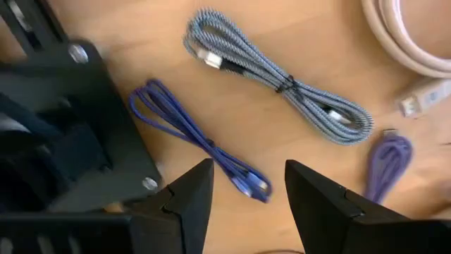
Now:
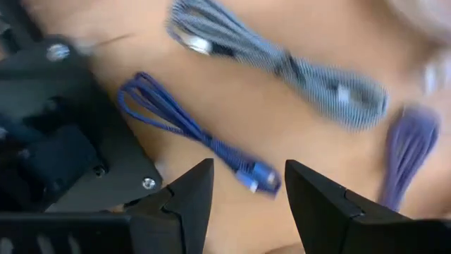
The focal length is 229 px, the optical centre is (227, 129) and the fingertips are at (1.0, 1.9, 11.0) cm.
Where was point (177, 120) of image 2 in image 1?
[183, 126]
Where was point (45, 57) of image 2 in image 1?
[67, 58]
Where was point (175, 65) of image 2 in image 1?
[184, 75]
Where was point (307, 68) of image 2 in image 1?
[306, 91]
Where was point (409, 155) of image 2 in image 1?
[388, 172]
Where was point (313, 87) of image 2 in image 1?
[309, 106]
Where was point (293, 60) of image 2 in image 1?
[295, 82]
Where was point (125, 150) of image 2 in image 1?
[130, 150]
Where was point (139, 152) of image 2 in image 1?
[143, 152]
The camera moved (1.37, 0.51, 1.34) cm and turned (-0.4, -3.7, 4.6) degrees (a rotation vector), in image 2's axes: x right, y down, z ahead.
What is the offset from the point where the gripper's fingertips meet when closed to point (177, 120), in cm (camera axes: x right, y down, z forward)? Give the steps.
Same point in image 1: (183, 126)
Lens distortion: small
With the camera's turn undone = (183, 126) rotated by (0.4, 3.7, -4.6) degrees = (198, 127)
Disparity in x = 198 − 177 = 21 px
Pixels from centre = 198 − 227 = -29 px
Depth = (focal length × move right − pixels from centre × move ahead) ÷ disparity = (229 × 1.37 − (-29) × 1.34) ÷ 21 = (313.73 − (-38.86)) ÷ 21 = 352.59 ÷ 21 = 16.8 cm
Right of the camera = (x − centre x) × depth ÷ focal length = (177 − 227) × 16.8 ÷ 229 = -3.7 cm
Down from the camera = (y − centre y) × depth ÷ focal length = (120 − 129) × 16.8 ÷ 229 = -0.7 cm
Offset = (right, down, depth) − fingertips = (-3.7, -0.7, 16.8) − (1.0, 1.9, 11.0) = (-4.7, -2.6, 5.8) cm
Between the fingers? no
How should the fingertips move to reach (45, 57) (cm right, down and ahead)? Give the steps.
Same point in image 1: (67, 58)
Lens distortion: small
With the camera's turn undone = (67, 58) rotated by (0.4, 3.7, -4.6) degrees = (83, 71)
Disparity in x = 83 − 45 = 38 px
Pixels from centre = 83 − 227 = -144 px
Depth = (focal length × move right − pixels from centre × move ahead) ÷ disparity = (229 × 1.37 − (-144) × 1.34) ÷ 38 = (313.73 − (-192.96)) ÷ 38 = 506.69 ÷ 38 = 13.3 cm
Right of the camera = (x − centre x) × depth ÷ focal length = (45 − 227) × 13.3 ÷ 229 = -10.6 cm
Down from the camera = (y − centre y) × depth ÷ focal length = (57 − 129) × 13.3 ÷ 229 = -4.2 cm
Offset = (right, down, depth) − fingertips = (-10.6, -4.2, 13.3) − (1.0, 1.9, 11.0) = (-11.6, -6.1, 2.3) cm
Between the fingers? no
